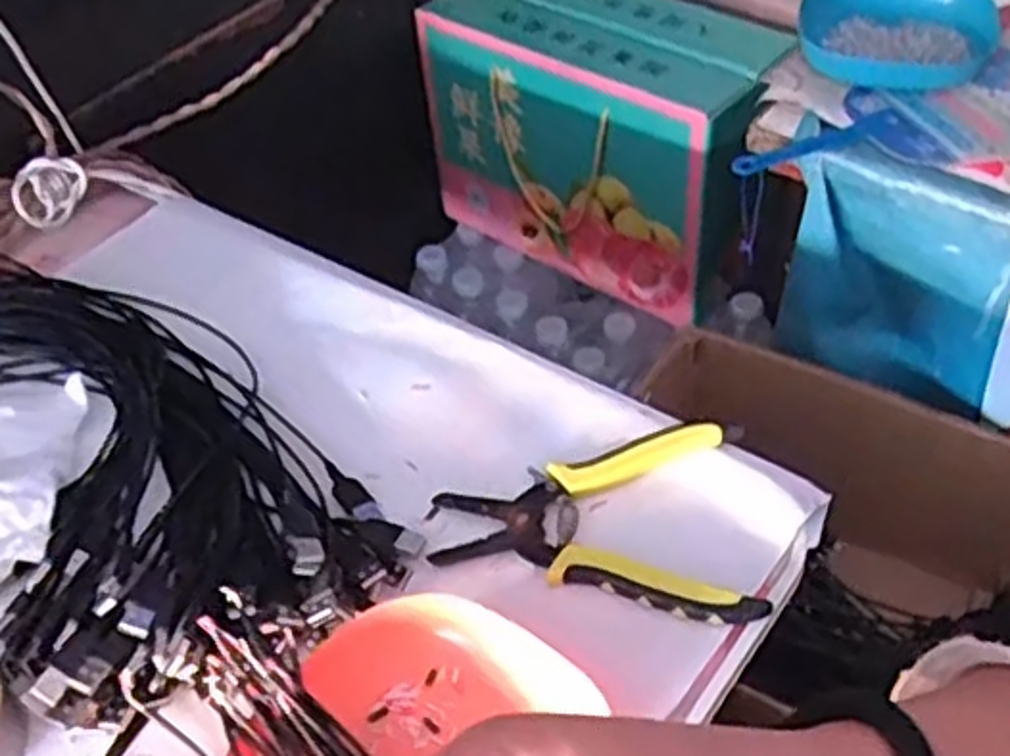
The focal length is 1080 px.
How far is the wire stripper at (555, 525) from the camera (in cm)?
53.4
